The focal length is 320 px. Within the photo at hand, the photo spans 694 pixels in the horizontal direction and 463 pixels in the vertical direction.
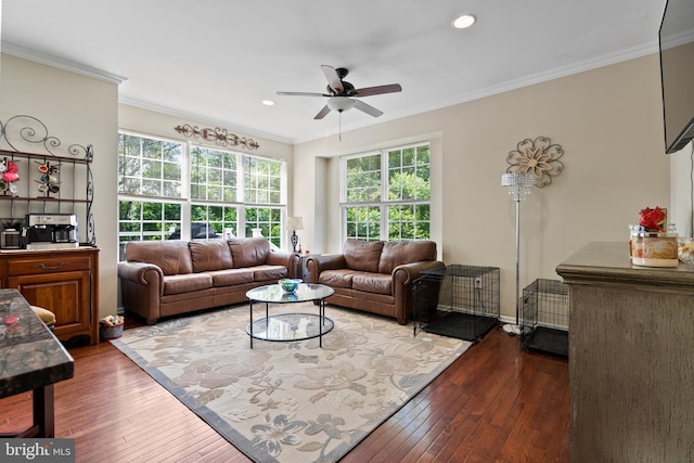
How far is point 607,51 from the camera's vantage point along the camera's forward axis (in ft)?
10.0

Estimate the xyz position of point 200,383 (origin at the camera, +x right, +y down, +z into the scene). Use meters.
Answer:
(-1.07, 1.10, 2.34)

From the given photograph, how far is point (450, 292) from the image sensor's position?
4277 mm

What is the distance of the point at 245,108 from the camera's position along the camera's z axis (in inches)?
180

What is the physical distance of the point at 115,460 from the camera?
1.59 metres

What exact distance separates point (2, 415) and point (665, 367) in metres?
3.19

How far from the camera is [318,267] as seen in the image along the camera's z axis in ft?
14.8

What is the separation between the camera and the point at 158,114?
450 centimetres

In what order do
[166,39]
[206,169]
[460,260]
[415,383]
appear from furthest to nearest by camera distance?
[206,169]
[460,260]
[166,39]
[415,383]

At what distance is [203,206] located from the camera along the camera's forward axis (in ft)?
16.7

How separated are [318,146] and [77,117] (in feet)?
11.1

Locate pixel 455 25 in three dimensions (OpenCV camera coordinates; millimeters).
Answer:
(893, -1689, 2645)

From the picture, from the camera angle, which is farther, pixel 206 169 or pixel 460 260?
pixel 206 169

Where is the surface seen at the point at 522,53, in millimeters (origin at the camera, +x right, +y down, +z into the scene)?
(1680, -1705, 3094)

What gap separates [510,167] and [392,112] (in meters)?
1.85

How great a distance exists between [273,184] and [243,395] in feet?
14.5

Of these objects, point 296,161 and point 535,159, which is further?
point 296,161

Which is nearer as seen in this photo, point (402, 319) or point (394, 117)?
point (402, 319)

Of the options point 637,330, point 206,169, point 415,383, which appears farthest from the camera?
point 206,169

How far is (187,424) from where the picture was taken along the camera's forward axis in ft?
6.17

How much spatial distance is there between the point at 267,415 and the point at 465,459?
113 cm

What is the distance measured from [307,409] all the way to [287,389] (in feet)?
0.92

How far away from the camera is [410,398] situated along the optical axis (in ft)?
7.07
